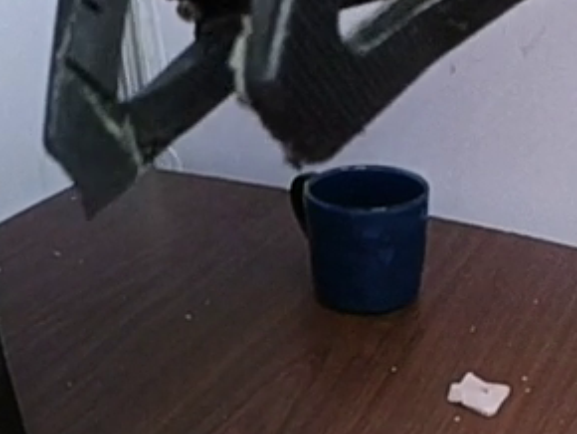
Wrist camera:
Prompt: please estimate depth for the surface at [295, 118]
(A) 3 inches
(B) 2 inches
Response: (A)

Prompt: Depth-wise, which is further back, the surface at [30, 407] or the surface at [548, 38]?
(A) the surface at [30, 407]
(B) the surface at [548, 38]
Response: (B)

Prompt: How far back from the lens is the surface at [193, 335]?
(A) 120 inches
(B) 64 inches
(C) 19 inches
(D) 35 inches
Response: (C)

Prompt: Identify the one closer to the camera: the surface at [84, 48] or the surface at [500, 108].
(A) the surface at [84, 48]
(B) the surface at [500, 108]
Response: (A)

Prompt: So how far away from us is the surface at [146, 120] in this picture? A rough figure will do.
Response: 4 inches

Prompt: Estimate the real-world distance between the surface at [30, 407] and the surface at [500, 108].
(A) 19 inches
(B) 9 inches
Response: (A)

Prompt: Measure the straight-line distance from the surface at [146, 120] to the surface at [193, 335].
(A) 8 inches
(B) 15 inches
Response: (B)

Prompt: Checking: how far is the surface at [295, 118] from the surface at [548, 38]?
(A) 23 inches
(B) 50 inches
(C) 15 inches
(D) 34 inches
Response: (A)

